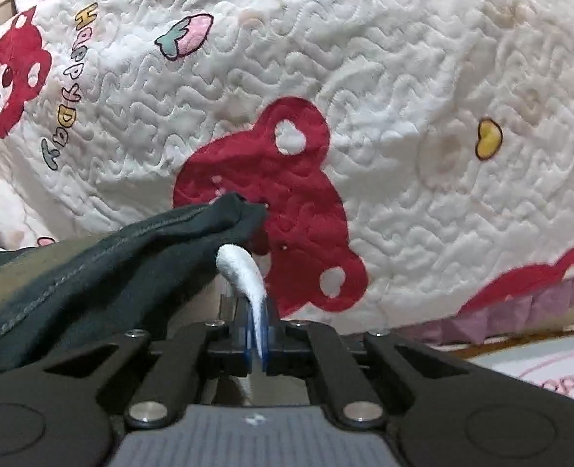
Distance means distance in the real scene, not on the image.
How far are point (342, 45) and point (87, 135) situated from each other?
0.339m

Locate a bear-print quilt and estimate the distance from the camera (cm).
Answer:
[371, 80], 33.7 cm

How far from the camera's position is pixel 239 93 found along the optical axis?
37.0 centimetres

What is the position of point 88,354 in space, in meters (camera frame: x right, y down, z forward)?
(-0.049, 0.031, 0.079)

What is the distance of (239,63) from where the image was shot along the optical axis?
1.182 feet

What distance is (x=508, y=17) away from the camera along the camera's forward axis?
0.940 feet

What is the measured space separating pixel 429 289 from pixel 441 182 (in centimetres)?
12.0

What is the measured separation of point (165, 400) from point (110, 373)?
0.016 metres

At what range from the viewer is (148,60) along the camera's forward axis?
380 mm

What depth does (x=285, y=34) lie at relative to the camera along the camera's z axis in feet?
1.128

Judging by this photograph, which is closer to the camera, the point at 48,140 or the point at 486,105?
the point at 486,105

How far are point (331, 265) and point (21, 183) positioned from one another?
19.46 inches

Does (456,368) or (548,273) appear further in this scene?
(548,273)

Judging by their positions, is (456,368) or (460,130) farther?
(460,130)

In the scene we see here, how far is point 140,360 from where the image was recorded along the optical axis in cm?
8.2

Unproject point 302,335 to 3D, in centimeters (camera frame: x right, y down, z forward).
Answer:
(0.5, 3.0, 10.4)

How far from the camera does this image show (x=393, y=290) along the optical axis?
0.398 metres

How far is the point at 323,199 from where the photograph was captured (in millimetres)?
382
